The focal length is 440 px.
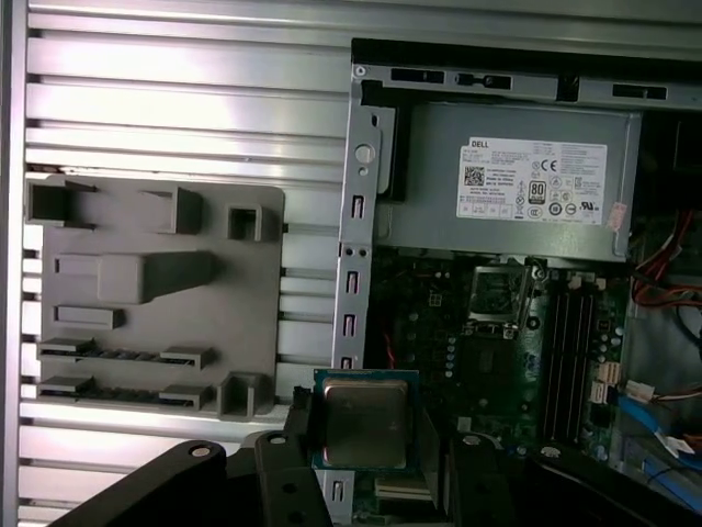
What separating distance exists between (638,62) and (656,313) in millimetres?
264

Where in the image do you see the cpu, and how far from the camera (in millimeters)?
(362, 422), 154 millimeters

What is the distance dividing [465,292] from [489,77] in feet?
0.648

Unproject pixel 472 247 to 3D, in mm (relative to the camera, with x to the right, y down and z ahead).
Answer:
(66, -13, 233)

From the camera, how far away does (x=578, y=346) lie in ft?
1.221

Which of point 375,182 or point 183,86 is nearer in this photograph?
point 375,182

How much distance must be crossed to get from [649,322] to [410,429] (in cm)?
34.6

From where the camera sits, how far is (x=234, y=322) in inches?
15.43

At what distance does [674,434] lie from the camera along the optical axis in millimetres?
382

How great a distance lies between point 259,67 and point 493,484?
386 mm

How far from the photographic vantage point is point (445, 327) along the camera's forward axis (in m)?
0.377

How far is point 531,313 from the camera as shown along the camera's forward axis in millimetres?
377

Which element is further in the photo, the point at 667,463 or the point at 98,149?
the point at 98,149

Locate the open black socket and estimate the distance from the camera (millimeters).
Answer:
[496,298], 374 millimeters

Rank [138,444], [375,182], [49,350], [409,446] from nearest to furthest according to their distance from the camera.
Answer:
1. [409,446]
2. [375,182]
3. [49,350]
4. [138,444]

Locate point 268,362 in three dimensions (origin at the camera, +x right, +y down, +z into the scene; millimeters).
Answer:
(-73, 82, 393)

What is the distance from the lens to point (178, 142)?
39.0 centimetres

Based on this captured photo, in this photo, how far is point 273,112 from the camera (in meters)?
0.386

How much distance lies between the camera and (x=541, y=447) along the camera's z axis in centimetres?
11.1
